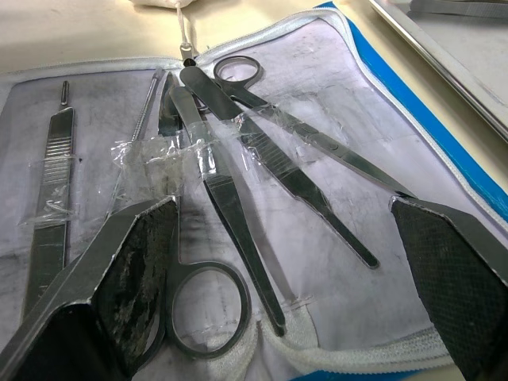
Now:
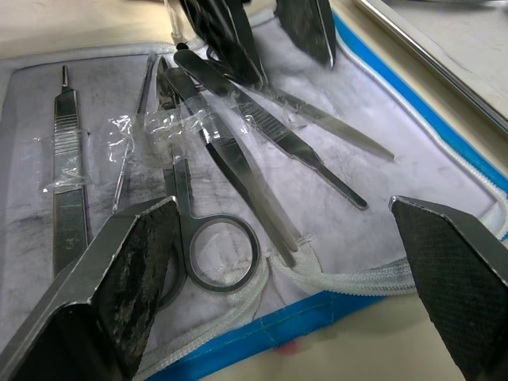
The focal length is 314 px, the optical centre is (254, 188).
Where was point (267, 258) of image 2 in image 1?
[257, 322]
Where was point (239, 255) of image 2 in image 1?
[227, 315]
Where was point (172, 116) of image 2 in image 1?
[170, 144]
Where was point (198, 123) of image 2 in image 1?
[196, 155]
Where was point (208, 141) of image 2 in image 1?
[205, 176]
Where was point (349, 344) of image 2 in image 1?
out of view
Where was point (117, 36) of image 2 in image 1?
[124, 48]
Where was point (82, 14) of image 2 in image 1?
[93, 23]
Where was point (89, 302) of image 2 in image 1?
on the gripper
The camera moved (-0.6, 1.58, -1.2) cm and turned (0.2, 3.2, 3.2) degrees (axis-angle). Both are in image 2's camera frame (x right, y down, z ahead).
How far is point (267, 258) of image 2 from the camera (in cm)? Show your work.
Same point in image 1: (257, 322)
Lens distortion: small
Without the rotation = (257, 322) rotated by (-0.2, -3.2, -3.2) degrees = (247, 323)
Parallax in y = 323 - 258 = 65 px
Pixels from centre = 323 - 188 = 135 px
Depth = (focal length * move down - pixels from centre * move ahead) / parallax = (314 * 1.58 - 135 * (-1.2)) / 65 = (496.12 - (-162)) / 65 = 658.12 / 65 = 10.1 cm
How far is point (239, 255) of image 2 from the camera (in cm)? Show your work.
Same point in image 1: (227, 315)
Lens distortion: small
Without the rotation = (227, 315) rotated by (-0.2, -3.2, -3.2) degrees = (216, 319)
Parallax in y = 319 - 255 = 64 px
Pixels from centre = 319 - 188 = 131 px
Depth = (focal length * move down - pixels from centre * move ahead) / parallax = (314 * 1.58 - 131 * (-1.2)) / 64 = (496.12 - (-157.2)) / 64 = 653.32 / 64 = 10.2 cm
